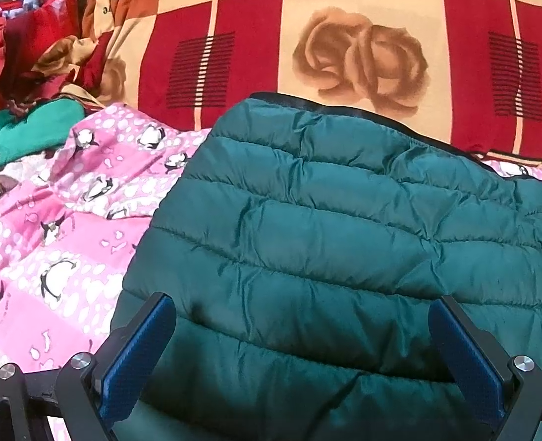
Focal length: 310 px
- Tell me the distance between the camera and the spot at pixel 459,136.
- 374 mm
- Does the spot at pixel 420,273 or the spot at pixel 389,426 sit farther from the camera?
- the spot at pixel 420,273
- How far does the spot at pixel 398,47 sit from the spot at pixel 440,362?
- 430 mm
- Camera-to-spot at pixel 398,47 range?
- 372 mm
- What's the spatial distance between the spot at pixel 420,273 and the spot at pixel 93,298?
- 255 mm
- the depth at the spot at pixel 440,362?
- 103 mm
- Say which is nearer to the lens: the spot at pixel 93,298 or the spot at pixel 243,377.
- the spot at pixel 243,377
